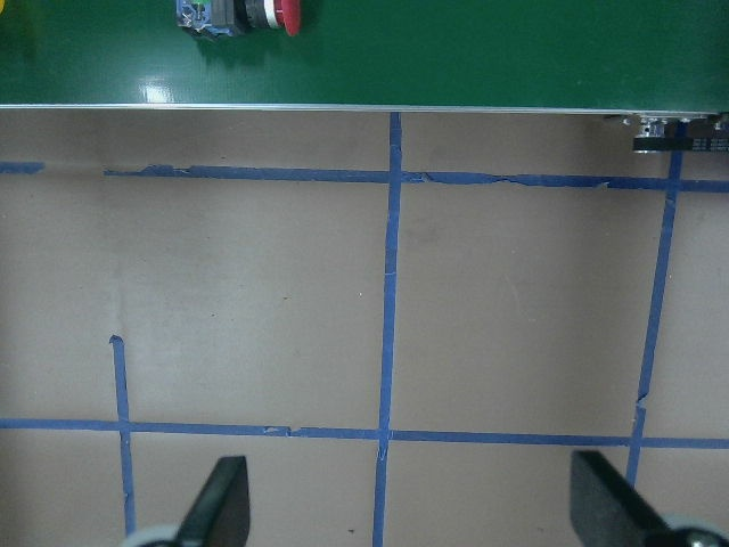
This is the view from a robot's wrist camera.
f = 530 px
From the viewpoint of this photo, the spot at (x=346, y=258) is 0.465 meters away.
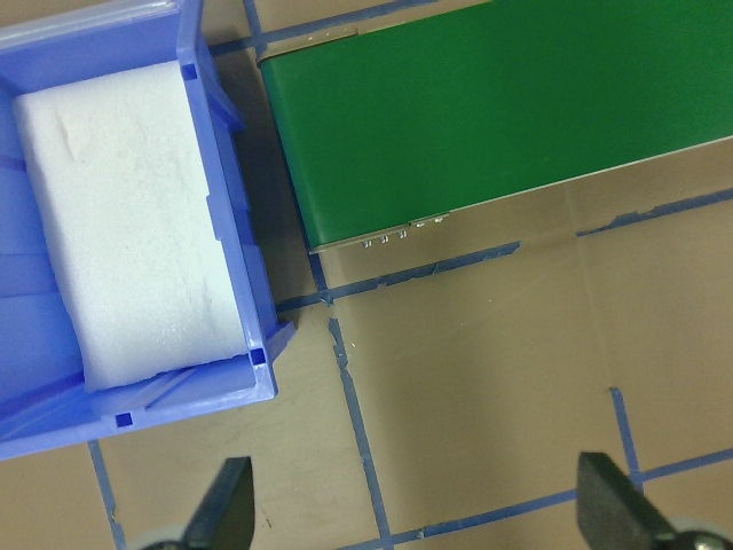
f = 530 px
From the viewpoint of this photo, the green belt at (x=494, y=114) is 0.416 meters away.
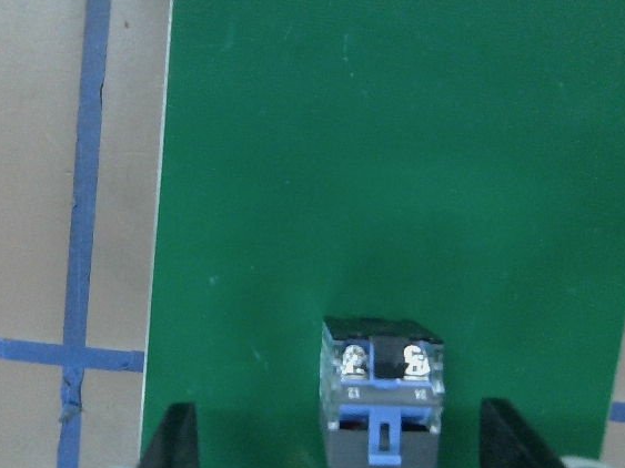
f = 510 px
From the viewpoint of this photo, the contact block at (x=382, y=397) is 0.135 meters away.
